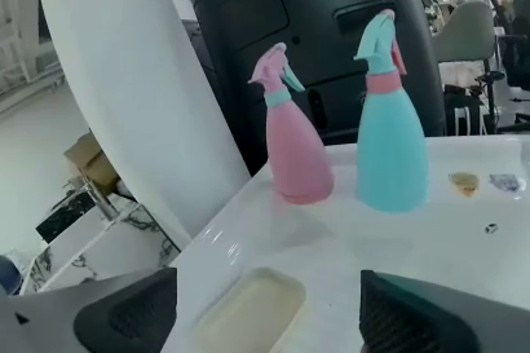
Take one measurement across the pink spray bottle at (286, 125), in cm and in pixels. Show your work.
True span ≈ 19.7 cm
Opposite edges: (264, 53), (311, 202)
Span in pixels = sqrt((311 - 264)^2 + (202 - 53)^2) = 156 px
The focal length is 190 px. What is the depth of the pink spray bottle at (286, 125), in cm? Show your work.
Distance from the camera = focal length * true span / span in pixels = 190 * 19.7 / 156 = 24.0 cm
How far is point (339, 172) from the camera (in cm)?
28.3
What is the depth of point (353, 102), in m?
0.373
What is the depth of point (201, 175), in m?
0.430
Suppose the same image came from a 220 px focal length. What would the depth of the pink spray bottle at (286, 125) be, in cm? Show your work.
Distance from the camera = focal length * true span / span in pixels = 220 * 19.7 / 156 = 27.8 cm
